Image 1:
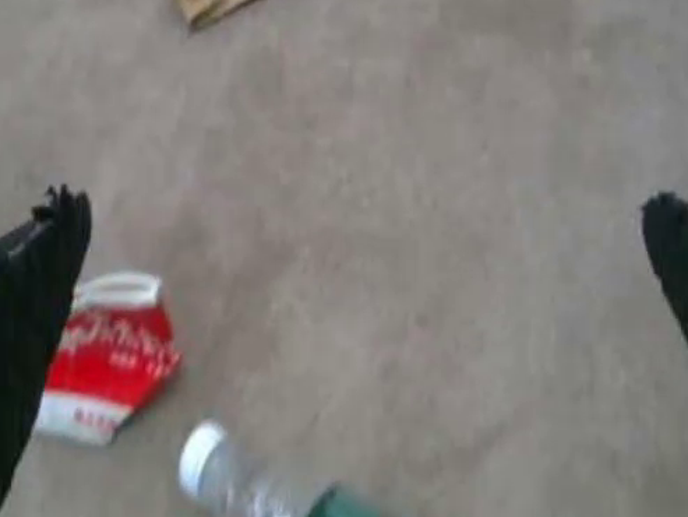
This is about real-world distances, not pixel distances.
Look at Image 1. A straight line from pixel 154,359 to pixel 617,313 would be 286 mm long.
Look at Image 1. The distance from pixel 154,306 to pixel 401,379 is 153 mm.
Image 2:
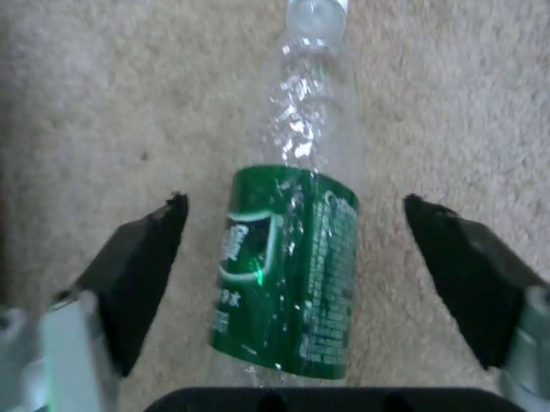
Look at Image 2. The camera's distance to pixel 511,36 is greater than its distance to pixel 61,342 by 100 mm.
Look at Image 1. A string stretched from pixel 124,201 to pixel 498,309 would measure 306 mm.
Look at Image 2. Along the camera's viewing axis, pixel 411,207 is 119 mm out.
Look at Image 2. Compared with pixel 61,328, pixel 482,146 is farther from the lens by 90 mm.
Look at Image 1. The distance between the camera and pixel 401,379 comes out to 423 mm.
